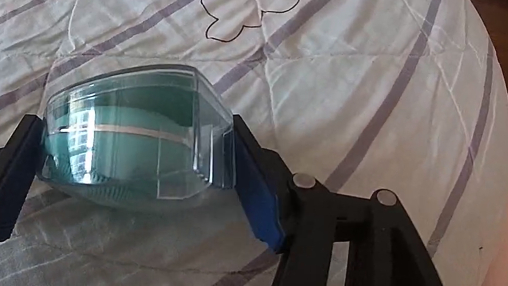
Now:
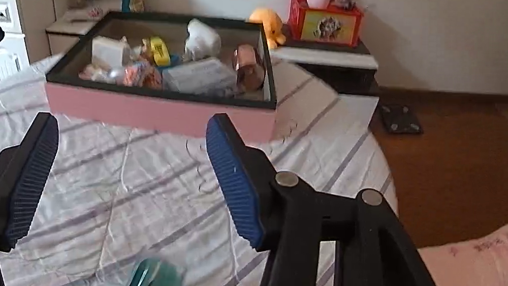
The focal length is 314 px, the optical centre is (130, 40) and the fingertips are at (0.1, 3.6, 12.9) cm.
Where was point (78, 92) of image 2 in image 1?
out of view
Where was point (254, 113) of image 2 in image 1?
out of view
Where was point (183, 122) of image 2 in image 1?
out of view
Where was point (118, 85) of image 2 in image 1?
out of view
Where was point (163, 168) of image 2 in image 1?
[141, 4]
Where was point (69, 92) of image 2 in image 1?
out of view
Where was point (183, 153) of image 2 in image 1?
out of view
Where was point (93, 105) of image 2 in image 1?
out of view
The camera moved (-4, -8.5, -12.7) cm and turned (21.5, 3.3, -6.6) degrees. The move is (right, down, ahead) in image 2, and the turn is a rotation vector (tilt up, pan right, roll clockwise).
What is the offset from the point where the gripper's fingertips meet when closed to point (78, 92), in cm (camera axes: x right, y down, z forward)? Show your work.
In image 1: out of view, so can't triangulate
Depth: about 37.4 cm
Right of the camera: about -6.3 cm
Down from the camera: about 6.3 cm
From the fingertips = (right, down, depth) - fingertips = (-6.3, 6.3, 37.4) - (0.1, 3.6, 12.9) = (-6.4, 2.7, 24.5) cm
Would closing now pinch that exact spot? no
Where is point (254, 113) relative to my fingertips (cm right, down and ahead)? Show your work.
In image 1: out of view, so can't triangulate
Depth: about 31.5 cm
Right of the camera: about 13.5 cm
Down from the camera: about 7.9 cm
From the fingertips = (right, down, depth) - fingertips = (13.5, 7.9, 31.5) - (0.1, 3.6, 12.9) = (13.4, 4.3, 18.6) cm
Would closing now pinch that exact spot? no
